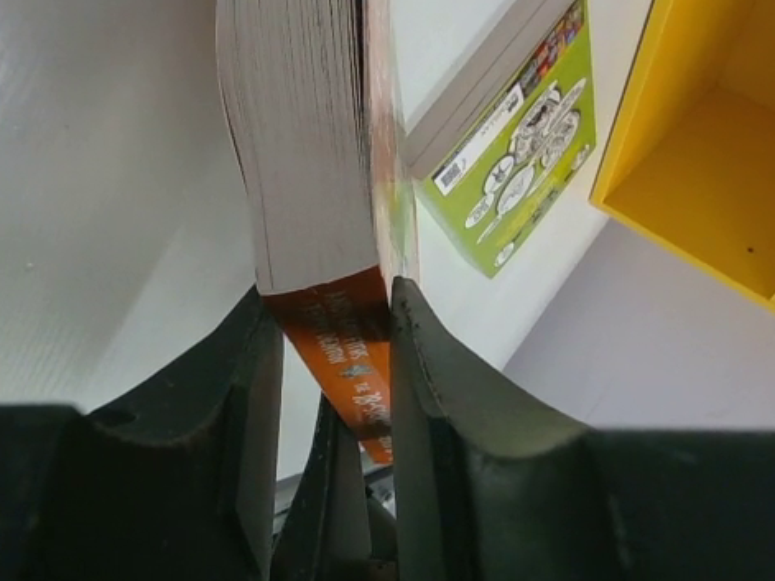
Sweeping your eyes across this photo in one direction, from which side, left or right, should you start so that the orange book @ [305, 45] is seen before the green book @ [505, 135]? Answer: Left.
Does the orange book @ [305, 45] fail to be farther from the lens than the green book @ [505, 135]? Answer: Yes.
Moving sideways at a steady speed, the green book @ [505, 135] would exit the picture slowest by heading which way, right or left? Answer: Left.
